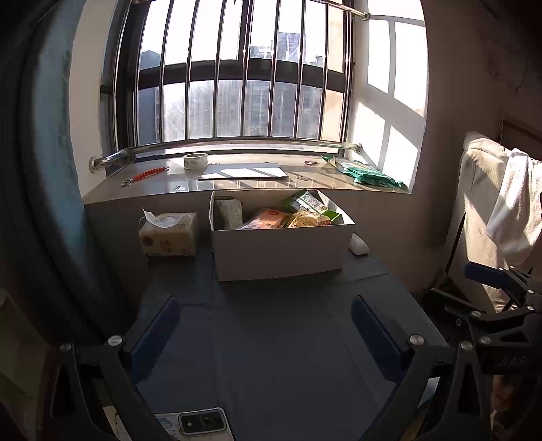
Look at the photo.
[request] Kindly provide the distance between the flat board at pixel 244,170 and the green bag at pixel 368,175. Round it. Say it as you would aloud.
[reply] forty-four centimetres
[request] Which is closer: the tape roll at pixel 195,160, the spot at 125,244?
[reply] the spot at 125,244
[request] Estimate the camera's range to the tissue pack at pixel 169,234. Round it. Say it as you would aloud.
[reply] forty-three centimetres
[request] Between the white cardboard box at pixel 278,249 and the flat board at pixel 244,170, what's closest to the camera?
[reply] the white cardboard box
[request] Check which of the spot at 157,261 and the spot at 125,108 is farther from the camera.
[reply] the spot at 125,108
